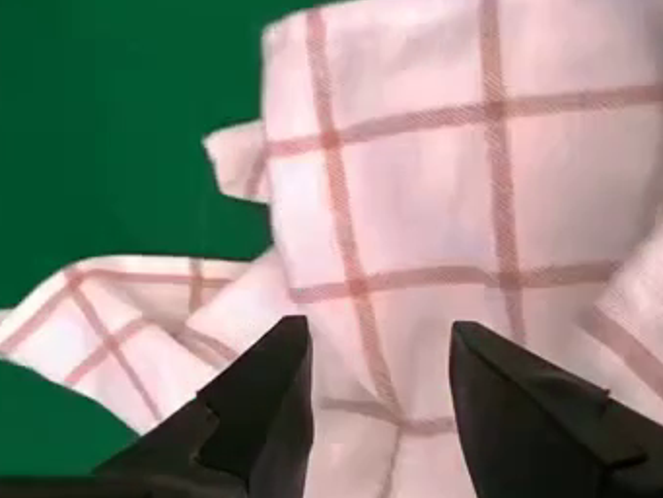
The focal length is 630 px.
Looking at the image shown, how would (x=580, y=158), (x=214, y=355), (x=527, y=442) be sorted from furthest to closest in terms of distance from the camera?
1. (x=214, y=355)
2. (x=580, y=158)
3. (x=527, y=442)

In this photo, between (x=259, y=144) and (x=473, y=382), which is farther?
(x=259, y=144)

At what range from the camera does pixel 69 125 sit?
329 mm

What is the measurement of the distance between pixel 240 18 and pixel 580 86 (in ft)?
0.533

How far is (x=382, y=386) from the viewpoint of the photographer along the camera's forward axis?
0.742ft

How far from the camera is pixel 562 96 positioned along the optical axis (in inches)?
7.51

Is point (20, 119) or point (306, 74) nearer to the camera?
point (306, 74)

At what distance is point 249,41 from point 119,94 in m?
0.079

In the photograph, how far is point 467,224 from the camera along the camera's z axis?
0.203m

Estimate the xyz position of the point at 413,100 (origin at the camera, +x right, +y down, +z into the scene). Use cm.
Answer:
(2.7, -5.0, 20.9)

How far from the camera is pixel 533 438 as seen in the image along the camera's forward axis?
0.240ft

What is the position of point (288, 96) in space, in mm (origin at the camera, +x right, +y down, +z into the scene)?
(-16, -56, 230)

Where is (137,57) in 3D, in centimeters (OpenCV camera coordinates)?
(-9.8, -9.6, 31.0)

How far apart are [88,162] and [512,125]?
22.3 centimetres

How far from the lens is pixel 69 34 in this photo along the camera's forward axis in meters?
0.329

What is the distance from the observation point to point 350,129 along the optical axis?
219 millimetres

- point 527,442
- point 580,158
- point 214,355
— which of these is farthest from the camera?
point 214,355

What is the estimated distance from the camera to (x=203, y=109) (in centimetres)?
29.4

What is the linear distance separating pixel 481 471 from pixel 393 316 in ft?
0.426

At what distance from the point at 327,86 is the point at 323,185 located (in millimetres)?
36

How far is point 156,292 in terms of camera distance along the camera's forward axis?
30.2 cm

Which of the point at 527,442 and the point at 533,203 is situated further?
the point at 533,203

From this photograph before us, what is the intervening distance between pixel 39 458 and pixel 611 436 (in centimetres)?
34.5
